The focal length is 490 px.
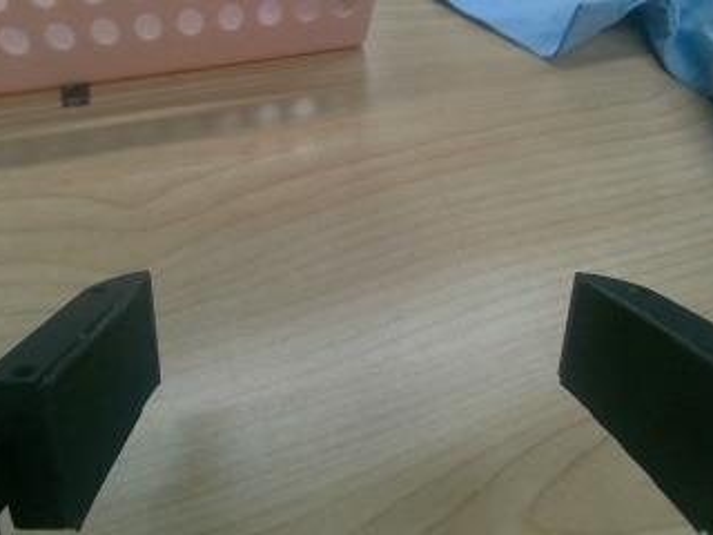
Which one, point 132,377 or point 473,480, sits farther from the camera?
point 473,480

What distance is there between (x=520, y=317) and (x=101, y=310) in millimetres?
117

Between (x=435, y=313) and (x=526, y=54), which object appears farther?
(x=526, y=54)

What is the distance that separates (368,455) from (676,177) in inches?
6.16

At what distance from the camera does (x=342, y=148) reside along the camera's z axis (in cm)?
17.8

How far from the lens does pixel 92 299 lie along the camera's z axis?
77mm

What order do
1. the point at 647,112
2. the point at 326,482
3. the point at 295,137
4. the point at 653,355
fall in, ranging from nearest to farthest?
1. the point at 653,355
2. the point at 326,482
3. the point at 295,137
4. the point at 647,112

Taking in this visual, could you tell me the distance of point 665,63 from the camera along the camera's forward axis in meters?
0.226

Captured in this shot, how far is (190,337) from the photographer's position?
0.132 m

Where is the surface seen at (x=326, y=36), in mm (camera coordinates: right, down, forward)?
(-13, -95, 198)

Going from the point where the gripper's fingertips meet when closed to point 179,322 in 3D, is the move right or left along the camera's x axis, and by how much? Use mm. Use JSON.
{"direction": "left", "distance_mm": 51}

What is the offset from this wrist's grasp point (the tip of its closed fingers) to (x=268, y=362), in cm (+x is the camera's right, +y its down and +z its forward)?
(-2.4, 1.8, 1.7)

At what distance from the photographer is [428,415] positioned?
0.129 meters

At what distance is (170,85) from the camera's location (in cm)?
18.6

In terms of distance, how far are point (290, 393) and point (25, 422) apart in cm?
7.6

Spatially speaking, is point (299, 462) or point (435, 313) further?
point (435, 313)

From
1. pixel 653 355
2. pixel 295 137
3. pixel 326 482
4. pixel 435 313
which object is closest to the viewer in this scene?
pixel 653 355

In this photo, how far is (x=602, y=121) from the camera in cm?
20.3

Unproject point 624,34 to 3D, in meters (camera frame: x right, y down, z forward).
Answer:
(0.127, -0.111, 0.240)

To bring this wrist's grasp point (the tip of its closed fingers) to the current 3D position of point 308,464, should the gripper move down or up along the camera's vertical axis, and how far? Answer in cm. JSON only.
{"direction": "down", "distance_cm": 4.1}

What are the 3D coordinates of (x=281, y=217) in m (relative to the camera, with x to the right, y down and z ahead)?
(-0.025, -0.016, 0.158)

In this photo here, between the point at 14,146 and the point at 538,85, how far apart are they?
0.679ft

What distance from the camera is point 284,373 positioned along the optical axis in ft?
0.427

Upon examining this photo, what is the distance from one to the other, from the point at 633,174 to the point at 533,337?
0.086m

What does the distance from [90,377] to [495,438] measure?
10.1cm

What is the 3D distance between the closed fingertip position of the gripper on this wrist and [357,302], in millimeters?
31

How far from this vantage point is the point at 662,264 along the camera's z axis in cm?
16.6
